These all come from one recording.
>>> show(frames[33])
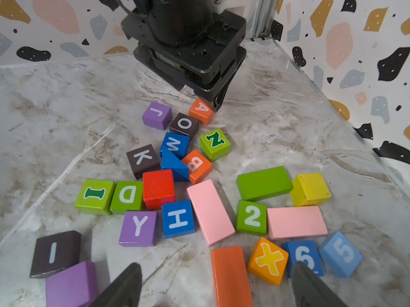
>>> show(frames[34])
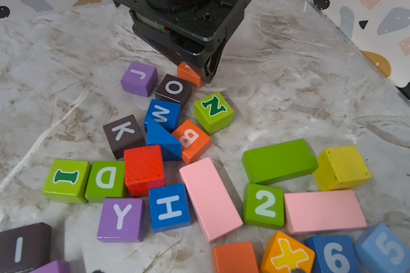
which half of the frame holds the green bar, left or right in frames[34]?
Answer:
right
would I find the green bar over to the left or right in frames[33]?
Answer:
right
